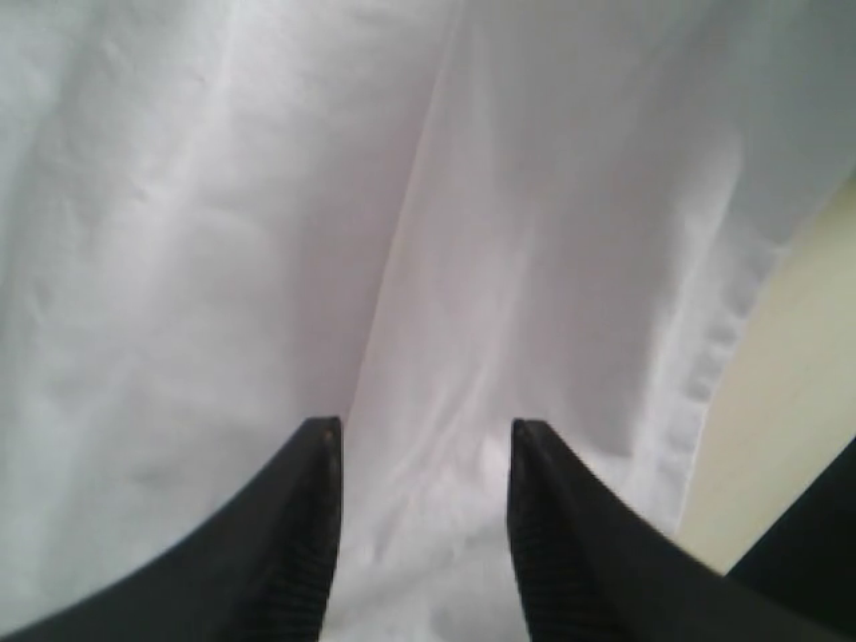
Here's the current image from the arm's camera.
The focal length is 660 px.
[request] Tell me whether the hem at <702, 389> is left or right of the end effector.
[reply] right
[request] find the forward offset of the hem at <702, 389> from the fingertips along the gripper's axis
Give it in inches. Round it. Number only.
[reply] 4
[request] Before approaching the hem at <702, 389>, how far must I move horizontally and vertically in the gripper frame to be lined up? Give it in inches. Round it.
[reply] right: 4; down: 2
